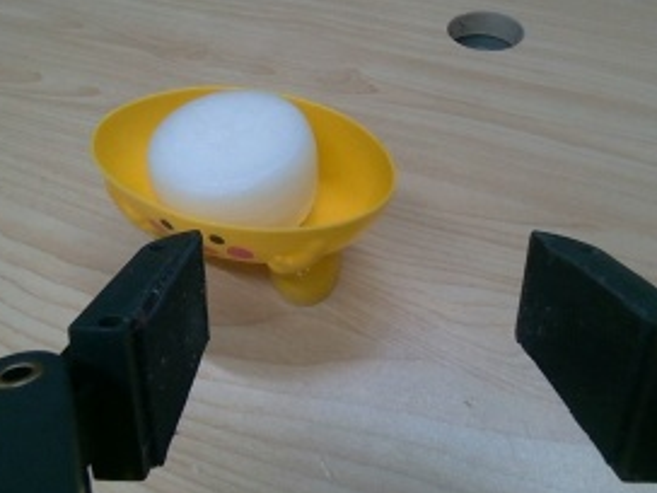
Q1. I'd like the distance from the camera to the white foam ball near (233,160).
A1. Approximately 18.9 centimeters.

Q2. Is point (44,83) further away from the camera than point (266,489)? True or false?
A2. True

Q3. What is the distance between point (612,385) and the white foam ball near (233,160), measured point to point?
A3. Close to 14.5 centimeters.

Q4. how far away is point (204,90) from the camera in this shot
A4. It's roughly 23.2 centimeters from the lens.

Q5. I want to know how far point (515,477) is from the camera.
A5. Looks like 17.8 centimeters.

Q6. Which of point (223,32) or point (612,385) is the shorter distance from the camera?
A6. Point (612,385) is closest.

